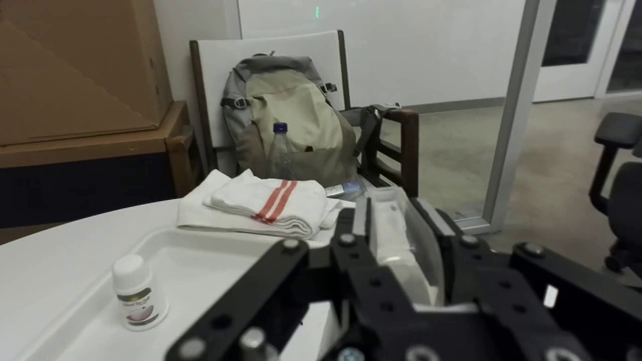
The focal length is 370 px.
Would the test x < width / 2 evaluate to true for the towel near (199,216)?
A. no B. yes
B
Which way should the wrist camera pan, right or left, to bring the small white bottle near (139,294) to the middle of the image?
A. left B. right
A
